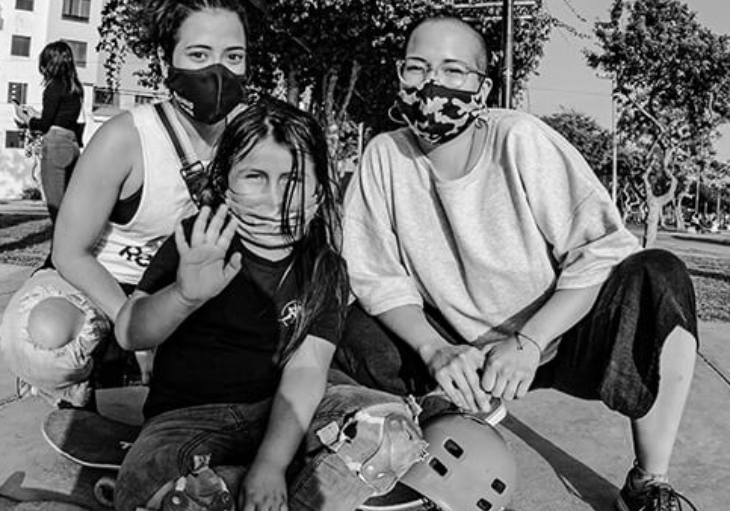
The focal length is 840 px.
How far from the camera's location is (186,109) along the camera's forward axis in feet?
10.0

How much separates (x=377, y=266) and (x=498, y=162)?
1.77ft

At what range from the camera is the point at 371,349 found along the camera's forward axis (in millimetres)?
2939

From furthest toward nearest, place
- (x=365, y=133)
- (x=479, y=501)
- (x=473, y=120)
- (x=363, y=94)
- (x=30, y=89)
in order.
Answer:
1. (x=30, y=89)
2. (x=365, y=133)
3. (x=363, y=94)
4. (x=473, y=120)
5. (x=479, y=501)

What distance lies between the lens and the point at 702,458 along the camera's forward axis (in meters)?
3.32

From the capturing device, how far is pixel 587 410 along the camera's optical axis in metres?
3.94

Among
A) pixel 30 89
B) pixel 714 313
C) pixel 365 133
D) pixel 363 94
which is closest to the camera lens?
pixel 714 313

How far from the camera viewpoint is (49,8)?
47297mm

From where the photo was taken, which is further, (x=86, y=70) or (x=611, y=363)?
(x=86, y=70)

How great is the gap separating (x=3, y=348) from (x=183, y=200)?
2.81 ft

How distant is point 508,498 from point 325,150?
1.15m

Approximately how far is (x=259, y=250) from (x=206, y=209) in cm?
30

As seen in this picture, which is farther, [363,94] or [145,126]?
[363,94]

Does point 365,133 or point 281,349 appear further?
point 365,133

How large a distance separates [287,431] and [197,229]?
630mm

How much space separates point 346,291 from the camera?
8.92ft

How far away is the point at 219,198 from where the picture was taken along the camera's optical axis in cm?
249

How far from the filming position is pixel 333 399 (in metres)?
2.54

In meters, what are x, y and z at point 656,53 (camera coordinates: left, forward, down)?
(-8.14, 24.79, -5.64)

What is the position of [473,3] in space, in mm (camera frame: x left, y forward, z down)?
(-1029, 8378, -2415)

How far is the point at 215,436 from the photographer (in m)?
2.44

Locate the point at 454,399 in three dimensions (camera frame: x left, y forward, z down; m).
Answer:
(-0.27, 2.61, 0.45)

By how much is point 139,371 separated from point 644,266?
75.2 inches
